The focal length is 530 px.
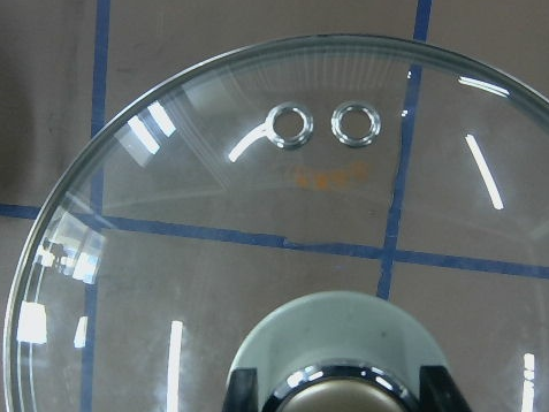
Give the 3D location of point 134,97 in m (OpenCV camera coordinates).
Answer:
(-0.107, -0.083, 0.412)

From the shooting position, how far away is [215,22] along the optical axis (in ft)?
1.303

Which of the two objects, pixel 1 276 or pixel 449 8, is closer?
pixel 449 8

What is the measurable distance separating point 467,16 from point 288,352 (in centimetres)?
32.6

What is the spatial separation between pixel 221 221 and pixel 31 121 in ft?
0.573

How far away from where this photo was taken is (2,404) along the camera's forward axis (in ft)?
1.534

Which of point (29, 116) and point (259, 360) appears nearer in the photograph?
point (259, 360)

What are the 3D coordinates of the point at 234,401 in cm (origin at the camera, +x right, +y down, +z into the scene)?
(-1.0, 4.9, 13.6)

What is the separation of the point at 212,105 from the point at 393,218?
195 millimetres

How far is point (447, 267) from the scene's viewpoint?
0.404m

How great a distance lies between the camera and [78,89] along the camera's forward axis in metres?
0.413

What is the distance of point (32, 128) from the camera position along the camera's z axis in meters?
0.421

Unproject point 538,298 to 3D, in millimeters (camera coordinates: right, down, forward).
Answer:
(184, 65, 363)

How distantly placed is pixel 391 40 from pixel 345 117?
0.047 meters

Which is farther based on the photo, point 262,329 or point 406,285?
point 406,285

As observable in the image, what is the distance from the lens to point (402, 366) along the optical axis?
0.150m

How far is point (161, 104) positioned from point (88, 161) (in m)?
0.035

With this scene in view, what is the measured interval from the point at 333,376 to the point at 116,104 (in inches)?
12.99

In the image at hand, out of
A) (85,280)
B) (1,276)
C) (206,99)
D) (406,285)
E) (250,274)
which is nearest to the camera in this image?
(206,99)

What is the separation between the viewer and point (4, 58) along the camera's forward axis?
41.2 centimetres

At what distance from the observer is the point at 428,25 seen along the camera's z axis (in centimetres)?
38.8

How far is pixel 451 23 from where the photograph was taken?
38.7 centimetres

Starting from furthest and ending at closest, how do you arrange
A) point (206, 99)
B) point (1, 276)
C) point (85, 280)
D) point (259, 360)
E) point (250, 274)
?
1. point (1, 276)
2. point (250, 274)
3. point (85, 280)
4. point (206, 99)
5. point (259, 360)
